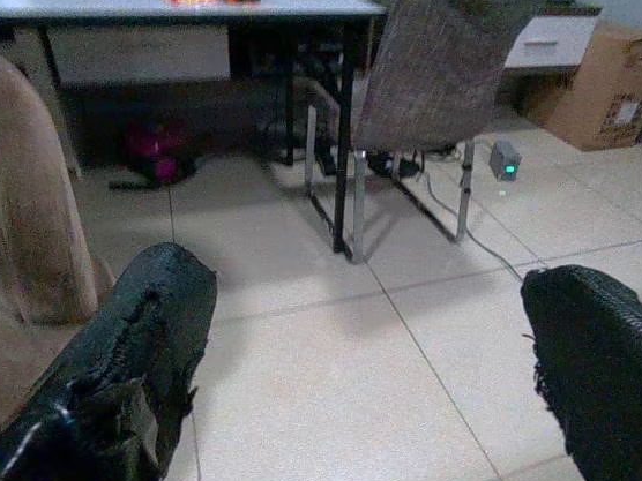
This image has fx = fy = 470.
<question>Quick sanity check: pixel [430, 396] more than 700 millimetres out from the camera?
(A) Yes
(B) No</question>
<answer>(A)</answer>
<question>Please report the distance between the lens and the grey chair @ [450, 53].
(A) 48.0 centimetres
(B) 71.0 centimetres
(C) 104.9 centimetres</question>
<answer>(C)</answer>
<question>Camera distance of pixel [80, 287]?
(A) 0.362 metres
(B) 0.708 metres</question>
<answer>(B)</answer>
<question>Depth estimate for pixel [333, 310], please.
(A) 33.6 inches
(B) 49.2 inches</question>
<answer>(B)</answer>
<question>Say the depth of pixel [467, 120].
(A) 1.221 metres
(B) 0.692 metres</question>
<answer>(A)</answer>
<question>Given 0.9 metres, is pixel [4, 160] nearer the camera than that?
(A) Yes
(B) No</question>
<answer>(A)</answer>
